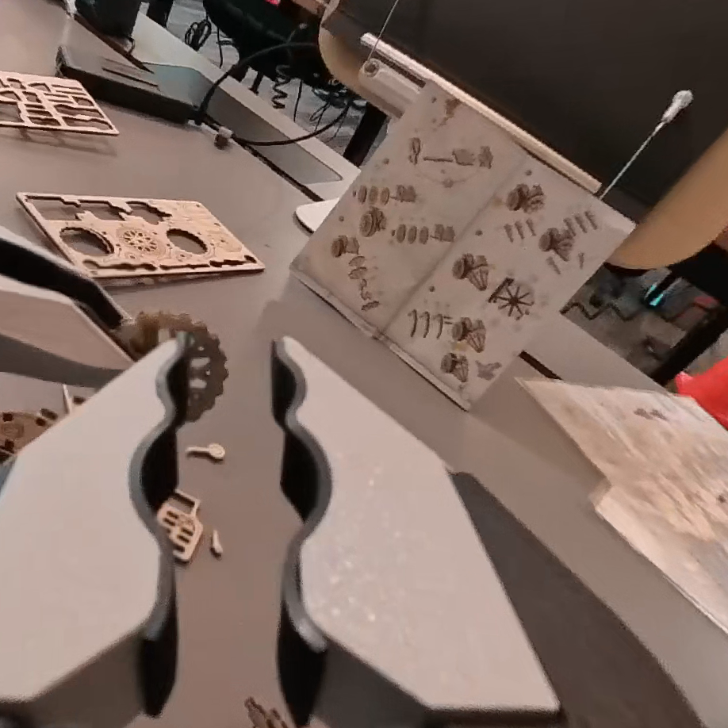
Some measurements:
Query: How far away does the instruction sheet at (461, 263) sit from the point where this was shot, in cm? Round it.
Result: around 50 centimetres
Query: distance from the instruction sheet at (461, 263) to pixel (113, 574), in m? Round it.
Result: around 0.44 metres
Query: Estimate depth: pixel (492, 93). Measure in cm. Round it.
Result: around 51 centimetres
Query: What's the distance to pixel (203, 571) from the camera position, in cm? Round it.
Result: around 26 centimetres
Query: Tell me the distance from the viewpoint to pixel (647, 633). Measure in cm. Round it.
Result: around 40 centimetres
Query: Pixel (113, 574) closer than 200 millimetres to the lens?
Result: yes
